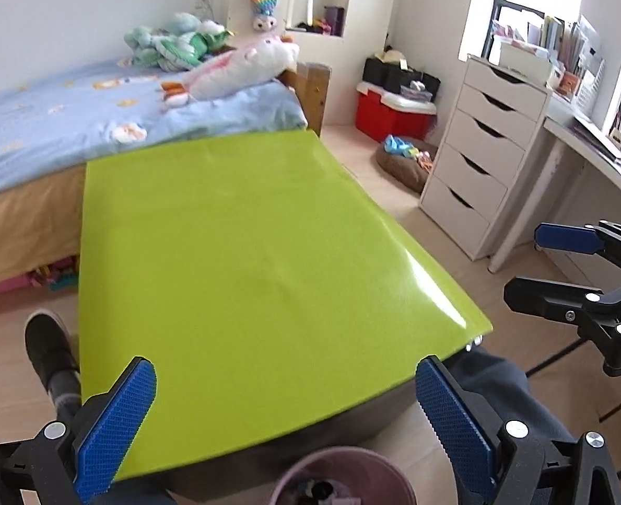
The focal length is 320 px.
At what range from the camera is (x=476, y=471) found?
61 millimetres

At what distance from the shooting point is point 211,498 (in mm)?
434

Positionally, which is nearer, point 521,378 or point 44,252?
point 521,378

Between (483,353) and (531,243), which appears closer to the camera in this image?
(483,353)

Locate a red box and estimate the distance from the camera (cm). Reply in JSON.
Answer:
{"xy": [392, 113], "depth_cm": 162.8}

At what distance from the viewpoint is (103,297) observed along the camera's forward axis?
30.6cm

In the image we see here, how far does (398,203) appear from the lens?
1.320m

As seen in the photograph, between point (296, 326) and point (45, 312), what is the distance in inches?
23.89

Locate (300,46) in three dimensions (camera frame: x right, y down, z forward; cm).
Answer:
(-3.2, -112.6, 150.0)

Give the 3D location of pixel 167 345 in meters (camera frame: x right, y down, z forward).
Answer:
(-0.137, 0.089, 0.279)

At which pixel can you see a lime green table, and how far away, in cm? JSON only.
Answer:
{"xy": [251, 260], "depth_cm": 38.5}

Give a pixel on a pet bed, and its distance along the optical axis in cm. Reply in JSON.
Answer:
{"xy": [408, 160], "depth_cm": 145.0}

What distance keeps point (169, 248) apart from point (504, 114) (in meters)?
1.044

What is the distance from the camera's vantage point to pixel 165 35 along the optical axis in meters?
1.103

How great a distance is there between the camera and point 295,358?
295 mm

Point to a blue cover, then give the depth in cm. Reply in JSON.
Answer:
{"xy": [47, 129], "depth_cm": 58.6}

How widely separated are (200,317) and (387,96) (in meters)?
1.689

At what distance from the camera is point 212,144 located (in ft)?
2.011

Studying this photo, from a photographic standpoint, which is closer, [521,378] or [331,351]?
[331,351]

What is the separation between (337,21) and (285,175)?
5.090ft

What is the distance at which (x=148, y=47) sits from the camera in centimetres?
106.5
